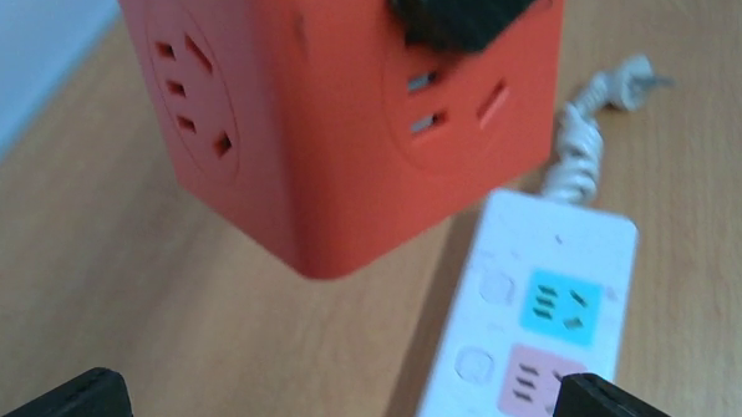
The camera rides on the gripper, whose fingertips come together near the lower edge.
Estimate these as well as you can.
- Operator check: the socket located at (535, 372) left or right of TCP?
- right
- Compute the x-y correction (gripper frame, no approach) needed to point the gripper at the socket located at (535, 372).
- right by 3.5in and down by 3.4in
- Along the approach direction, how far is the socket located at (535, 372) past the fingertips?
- 4.1in
